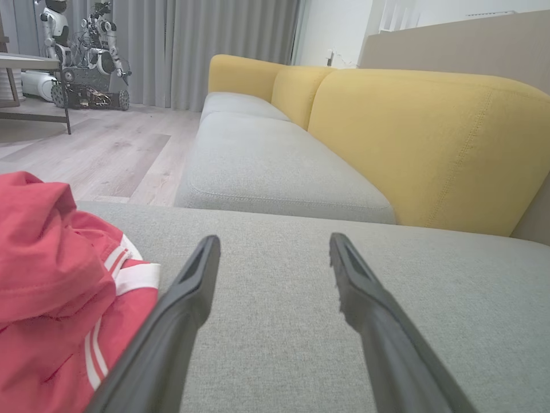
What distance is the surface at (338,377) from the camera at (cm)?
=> About 22.2 cm.
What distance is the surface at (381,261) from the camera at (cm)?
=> About 38.3 cm.
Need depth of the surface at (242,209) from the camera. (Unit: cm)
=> About 62.8 cm.
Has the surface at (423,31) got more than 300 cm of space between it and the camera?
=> No.
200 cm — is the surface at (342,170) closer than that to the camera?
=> Yes.
